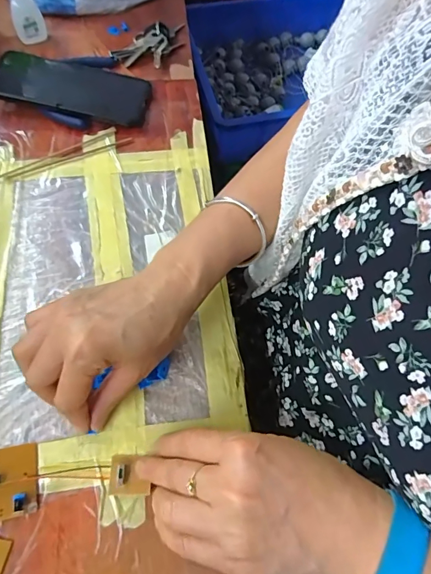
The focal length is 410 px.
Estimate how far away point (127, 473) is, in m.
0.280
